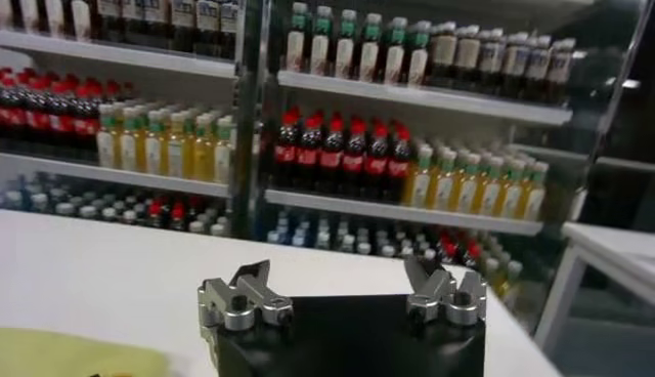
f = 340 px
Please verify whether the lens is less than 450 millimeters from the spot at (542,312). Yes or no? No.
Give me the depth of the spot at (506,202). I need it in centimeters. Approximately 104.2 centimeters.
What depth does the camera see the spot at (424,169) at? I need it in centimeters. Looks like 103.3 centimeters.
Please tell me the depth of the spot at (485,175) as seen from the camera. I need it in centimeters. The spot at (485,175) sits about 104.0 centimeters away.
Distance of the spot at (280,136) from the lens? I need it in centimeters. It's 101.1 centimeters away.
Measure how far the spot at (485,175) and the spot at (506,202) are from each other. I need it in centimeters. Approximately 10.6 centimeters.
